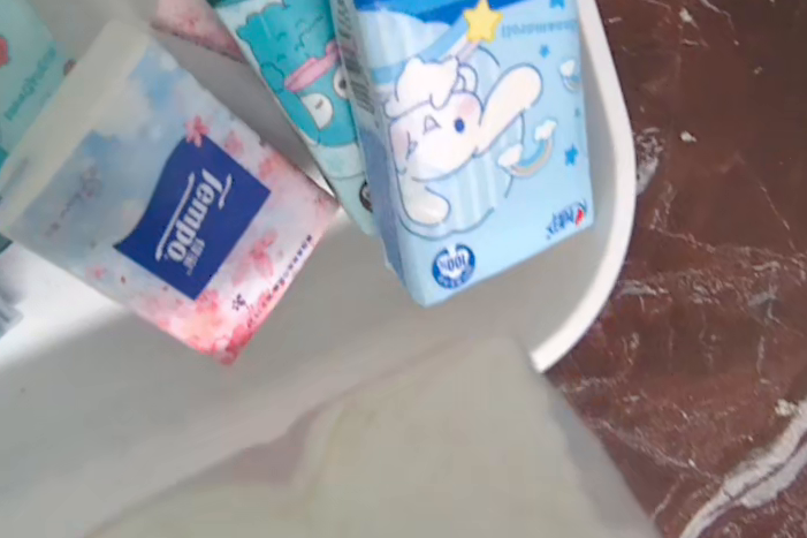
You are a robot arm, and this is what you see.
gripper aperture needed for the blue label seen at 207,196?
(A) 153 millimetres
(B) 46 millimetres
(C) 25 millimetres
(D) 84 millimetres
C
